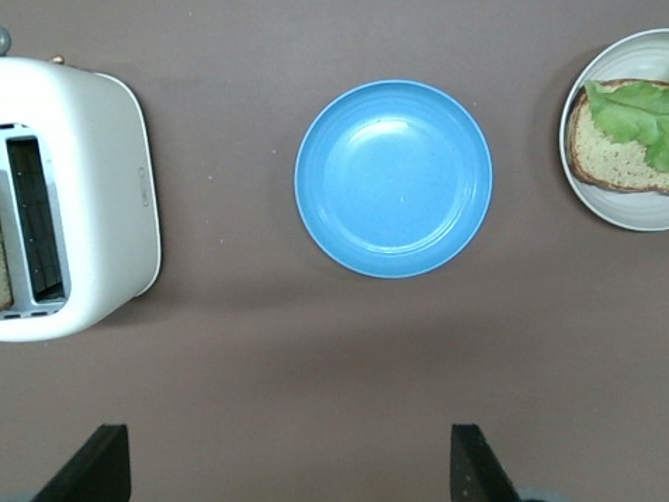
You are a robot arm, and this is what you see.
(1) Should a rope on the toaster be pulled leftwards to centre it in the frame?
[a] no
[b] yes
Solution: a
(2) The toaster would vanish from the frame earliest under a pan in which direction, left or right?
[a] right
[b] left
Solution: a
